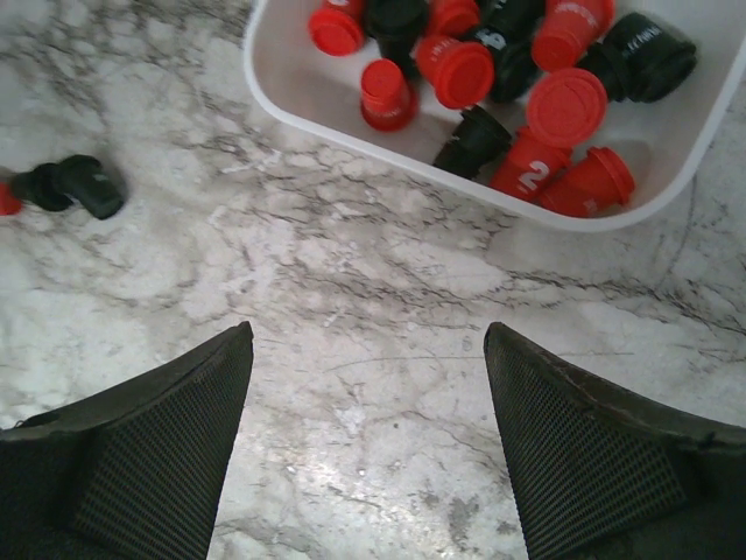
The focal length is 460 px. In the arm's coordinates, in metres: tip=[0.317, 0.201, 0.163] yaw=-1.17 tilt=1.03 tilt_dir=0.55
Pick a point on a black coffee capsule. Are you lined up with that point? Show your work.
Black coffee capsule: at (661, 58)
Where the gripper would land if it went straight down: (420, 340)
Offset right in the picture: about 0.134 m
Offset up in the picture: about 0.145 m
Picture right, in the arm's axes = (cos(yaw), sin(yaw)) = (cos(-1.17), sin(-1.17)) = (0.390, -0.921)
Picture up, in the arm's axes = (-sin(yaw), cos(yaw)) = (0.921, 0.390)
Move = offset right * picture right + offset up * picture up = 0.134 * (0.390, -0.921) + 0.145 * (0.921, 0.390) = (0.186, -0.067) m
Goal = tip + move = (0.317, 0.201) + (0.186, -0.067) = (0.503, 0.134) m
Distance to move = sqrt(0.186^2 + (-0.067)^2) = 0.198 m
Lined up (within 0.02 m)? 0.198 >= 0.02, so no
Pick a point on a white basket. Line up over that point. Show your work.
White basket: at (307, 88)
Where the gripper would land if it went straight down: (420, 340)
Offset right in the picture: about -0.073 m
Offset up in the picture: about 0.170 m
Picture right, in the arm's axes = (cos(yaw), sin(yaw)) = (cos(-1.17), sin(-1.17)) = (0.390, -0.921)
Picture up, in the arm's axes = (-sin(yaw), cos(yaw)) = (0.921, 0.390)
Move = offset right * picture right + offset up * picture up = -0.073 * (0.390, -0.921) + 0.170 * (0.921, 0.390) = (0.128, 0.134) m
Goal = tip + move = (0.317, 0.201) + (0.128, 0.134) = (0.445, 0.335) m
Distance to move = sqrt(0.128^2 + 0.134^2) = 0.185 m
Lined up to begin with (within 0.02 m)? 0.185 >= 0.02, so no
